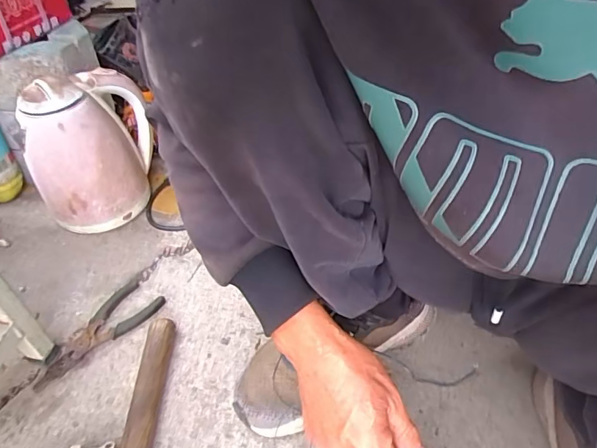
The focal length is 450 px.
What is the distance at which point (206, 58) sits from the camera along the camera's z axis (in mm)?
205

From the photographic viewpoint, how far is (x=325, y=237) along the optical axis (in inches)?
11.27

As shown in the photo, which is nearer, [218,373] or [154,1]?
[154,1]

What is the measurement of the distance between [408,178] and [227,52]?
101 mm

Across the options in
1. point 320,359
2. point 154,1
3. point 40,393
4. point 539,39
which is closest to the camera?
point 539,39

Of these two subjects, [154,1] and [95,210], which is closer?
[154,1]

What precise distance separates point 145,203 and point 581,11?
71.4 centimetres

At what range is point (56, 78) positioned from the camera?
0.648 metres

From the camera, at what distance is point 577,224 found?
0.206 m

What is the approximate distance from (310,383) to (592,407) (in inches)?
8.42

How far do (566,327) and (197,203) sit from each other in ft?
0.976

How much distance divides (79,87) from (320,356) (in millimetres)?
544

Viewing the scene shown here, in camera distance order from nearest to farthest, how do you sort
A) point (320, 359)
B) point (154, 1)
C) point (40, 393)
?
point (154, 1)
point (320, 359)
point (40, 393)

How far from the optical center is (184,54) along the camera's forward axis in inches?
8.21

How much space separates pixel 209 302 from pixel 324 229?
394 millimetres

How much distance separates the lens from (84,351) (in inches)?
22.08

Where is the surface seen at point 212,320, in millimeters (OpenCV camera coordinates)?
(-117, 131, 609)

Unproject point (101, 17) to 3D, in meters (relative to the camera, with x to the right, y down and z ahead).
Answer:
(-0.699, -0.730, 1.631)

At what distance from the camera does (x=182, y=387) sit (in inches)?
21.07

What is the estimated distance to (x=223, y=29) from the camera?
0.196m

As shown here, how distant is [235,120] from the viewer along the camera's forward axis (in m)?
0.222

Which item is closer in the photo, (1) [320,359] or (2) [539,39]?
(2) [539,39]

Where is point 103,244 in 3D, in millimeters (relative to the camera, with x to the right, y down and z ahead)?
(-312, 33, 724)
